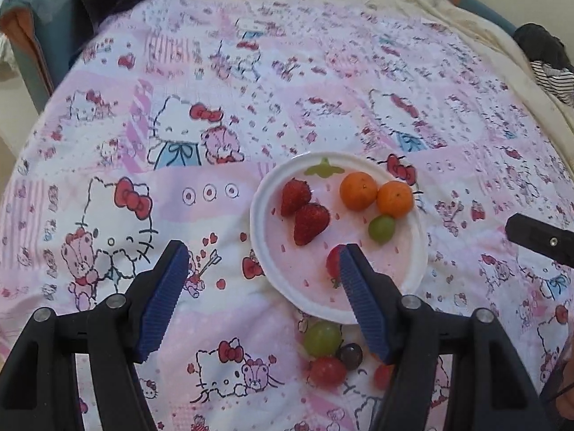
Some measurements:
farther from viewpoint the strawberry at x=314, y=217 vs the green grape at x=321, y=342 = the strawberry
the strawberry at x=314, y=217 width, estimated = 4.2 cm
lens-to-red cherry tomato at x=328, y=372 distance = 17.7 cm
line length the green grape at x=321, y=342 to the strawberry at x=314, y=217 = 12.0 cm
